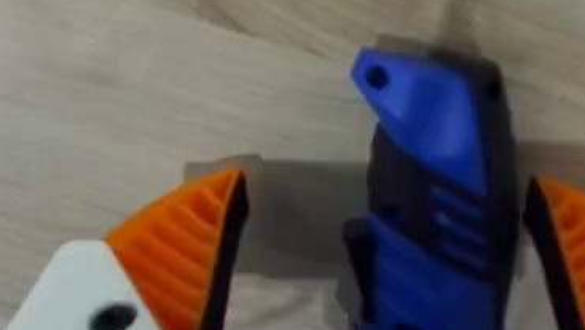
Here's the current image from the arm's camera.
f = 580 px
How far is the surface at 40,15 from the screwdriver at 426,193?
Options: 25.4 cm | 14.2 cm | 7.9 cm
14.2 cm
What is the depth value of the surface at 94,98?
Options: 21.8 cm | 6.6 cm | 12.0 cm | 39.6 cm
21.8 cm
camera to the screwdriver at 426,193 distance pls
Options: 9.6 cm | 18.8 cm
18.8 cm
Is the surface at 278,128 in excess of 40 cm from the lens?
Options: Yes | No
No
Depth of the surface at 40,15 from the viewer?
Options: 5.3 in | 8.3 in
8.3 in
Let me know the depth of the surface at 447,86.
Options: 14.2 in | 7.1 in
7.1 in
